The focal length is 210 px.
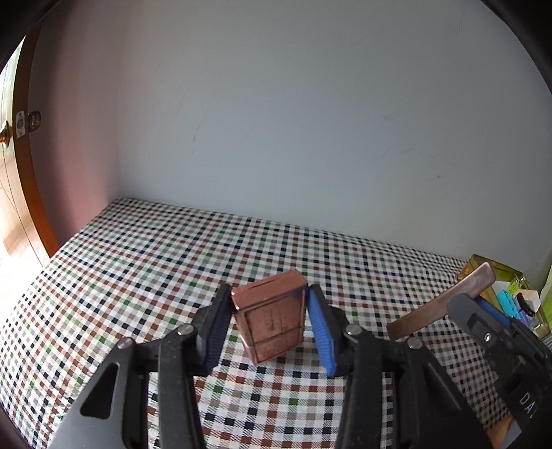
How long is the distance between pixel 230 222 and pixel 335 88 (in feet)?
0.756

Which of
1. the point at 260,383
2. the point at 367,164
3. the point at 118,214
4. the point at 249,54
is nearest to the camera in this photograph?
the point at 260,383

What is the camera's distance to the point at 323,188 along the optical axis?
10.79 inches

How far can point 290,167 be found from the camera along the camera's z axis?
0.265 metres

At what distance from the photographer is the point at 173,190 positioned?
303 millimetres

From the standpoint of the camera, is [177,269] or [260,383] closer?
[260,383]

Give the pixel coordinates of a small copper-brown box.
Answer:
(272, 317)

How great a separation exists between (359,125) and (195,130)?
0.703ft

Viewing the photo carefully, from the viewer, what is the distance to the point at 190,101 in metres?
0.228

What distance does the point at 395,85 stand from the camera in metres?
0.182

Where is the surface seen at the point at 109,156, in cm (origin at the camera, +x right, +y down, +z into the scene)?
(-28.9, -14.1, 27.9)

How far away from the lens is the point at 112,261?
207 millimetres

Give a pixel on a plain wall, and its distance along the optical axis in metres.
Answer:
(310, 121), 0.230 metres

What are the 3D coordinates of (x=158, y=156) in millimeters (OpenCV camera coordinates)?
(-170, -120, 275)

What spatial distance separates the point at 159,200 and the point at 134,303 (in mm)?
196

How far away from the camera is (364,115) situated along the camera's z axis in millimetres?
214

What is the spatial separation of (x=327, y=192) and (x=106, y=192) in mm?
405

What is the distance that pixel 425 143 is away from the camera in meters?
0.214

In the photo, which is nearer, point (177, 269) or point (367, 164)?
point (177, 269)
